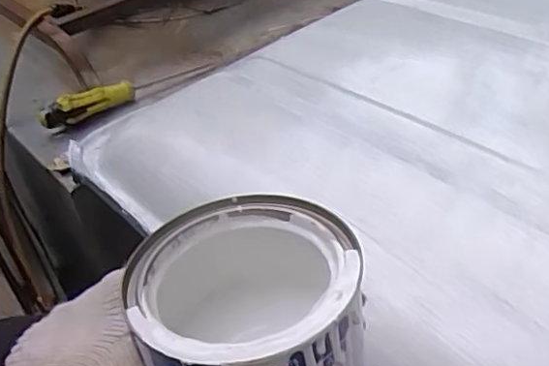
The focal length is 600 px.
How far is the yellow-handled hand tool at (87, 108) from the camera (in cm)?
68.9
